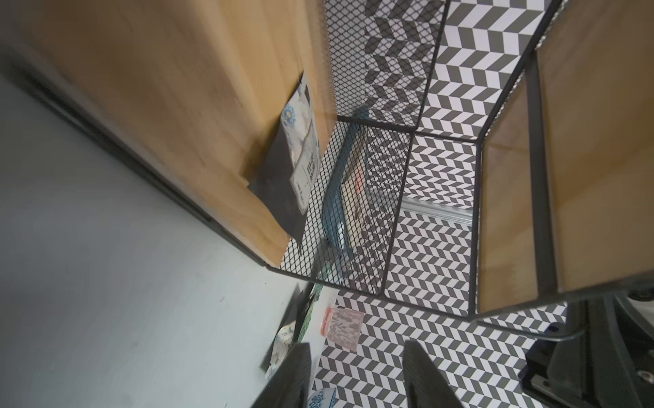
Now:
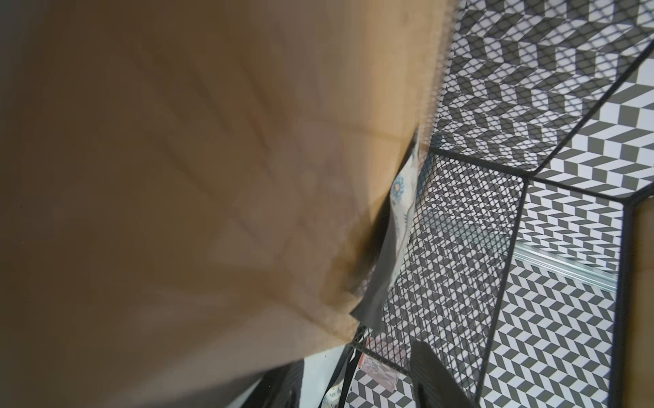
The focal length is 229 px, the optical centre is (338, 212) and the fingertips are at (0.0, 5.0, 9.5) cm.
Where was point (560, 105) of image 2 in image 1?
[407, 68]
